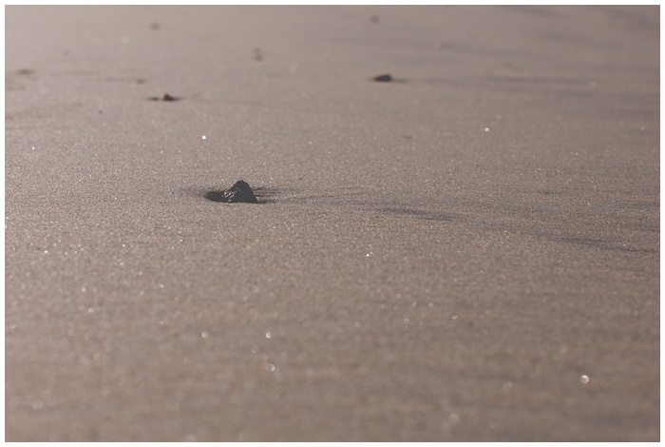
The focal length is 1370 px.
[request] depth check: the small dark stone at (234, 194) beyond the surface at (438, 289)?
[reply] yes
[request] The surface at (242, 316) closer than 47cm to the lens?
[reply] no
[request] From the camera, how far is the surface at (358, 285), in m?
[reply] 0.654m
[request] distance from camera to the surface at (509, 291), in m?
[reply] 0.651m
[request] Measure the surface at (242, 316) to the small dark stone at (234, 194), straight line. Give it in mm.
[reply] 164mm
